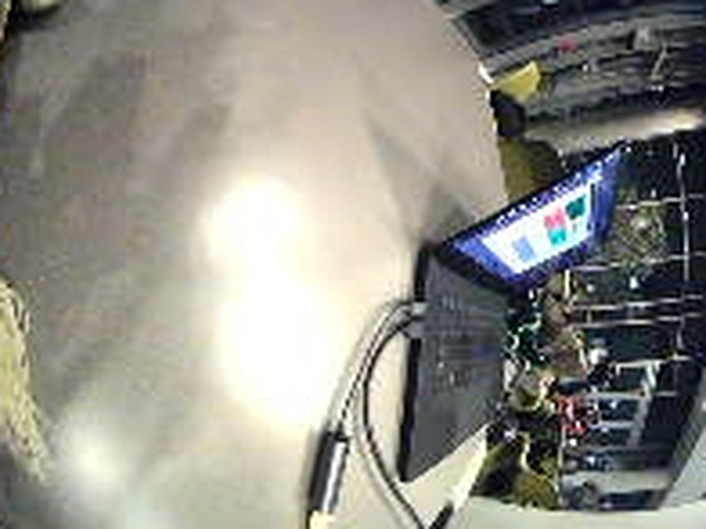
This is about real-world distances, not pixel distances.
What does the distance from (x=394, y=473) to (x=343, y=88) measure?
37.6cm

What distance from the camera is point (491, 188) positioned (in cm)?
54.7

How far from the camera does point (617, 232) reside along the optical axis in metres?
3.077

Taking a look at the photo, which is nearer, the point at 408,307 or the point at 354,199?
the point at 354,199

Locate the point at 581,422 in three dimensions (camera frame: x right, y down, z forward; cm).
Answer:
(253.6, 193.9, 219.6)

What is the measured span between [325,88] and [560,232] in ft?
1.048

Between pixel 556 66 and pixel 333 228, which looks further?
pixel 556 66

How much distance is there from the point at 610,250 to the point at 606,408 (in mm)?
3549

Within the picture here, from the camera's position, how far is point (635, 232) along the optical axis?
2.875 meters

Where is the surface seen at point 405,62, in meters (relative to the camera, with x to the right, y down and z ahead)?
(0.064, -0.272, 0.304)

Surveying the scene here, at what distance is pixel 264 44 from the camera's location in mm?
160

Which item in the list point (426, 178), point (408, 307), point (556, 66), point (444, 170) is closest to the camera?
point (408, 307)

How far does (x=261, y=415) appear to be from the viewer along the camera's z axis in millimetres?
154

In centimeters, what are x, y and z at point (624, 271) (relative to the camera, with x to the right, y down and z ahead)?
(499.2, 27.3, 351.3)

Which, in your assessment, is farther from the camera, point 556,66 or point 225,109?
point 556,66

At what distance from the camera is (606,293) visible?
3792mm

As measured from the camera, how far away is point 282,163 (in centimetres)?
17.6

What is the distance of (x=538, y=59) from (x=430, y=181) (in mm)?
3440

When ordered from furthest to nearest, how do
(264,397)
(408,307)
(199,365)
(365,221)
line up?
(408,307), (365,221), (264,397), (199,365)

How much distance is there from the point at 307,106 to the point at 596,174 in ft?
0.888

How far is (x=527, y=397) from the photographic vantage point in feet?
7.740

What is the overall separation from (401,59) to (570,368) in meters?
1.439

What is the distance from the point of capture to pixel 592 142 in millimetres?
2770
